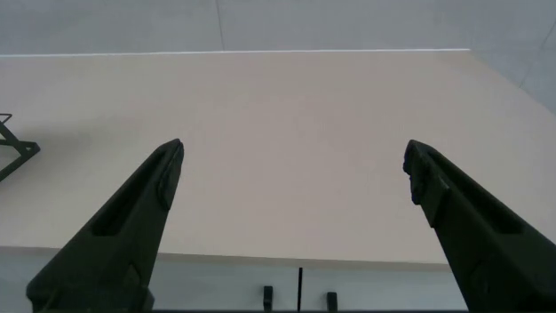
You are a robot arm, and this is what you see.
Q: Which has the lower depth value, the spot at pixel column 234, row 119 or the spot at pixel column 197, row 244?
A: The spot at pixel column 197, row 244
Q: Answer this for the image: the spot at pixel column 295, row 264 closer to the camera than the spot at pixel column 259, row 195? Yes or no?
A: Yes
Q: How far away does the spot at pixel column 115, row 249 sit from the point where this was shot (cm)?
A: 6.9 centimeters
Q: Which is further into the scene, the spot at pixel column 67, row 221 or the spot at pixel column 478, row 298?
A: The spot at pixel column 67, row 221
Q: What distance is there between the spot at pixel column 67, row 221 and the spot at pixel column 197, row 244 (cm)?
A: 17.1 centimeters
